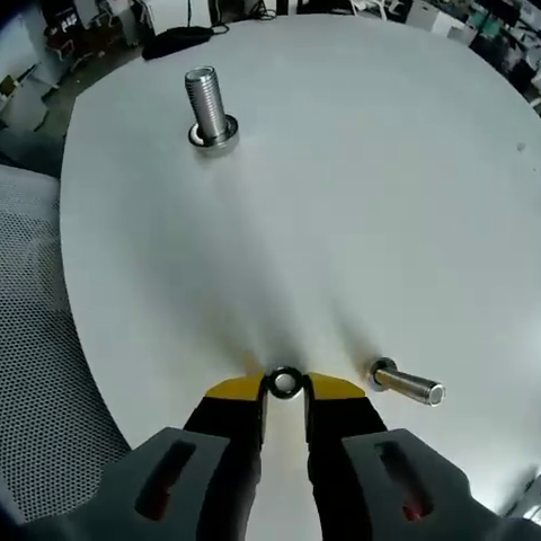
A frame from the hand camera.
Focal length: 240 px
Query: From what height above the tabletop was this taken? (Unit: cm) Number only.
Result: 13.4
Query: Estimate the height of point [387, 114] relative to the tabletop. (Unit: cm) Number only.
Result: 0.0
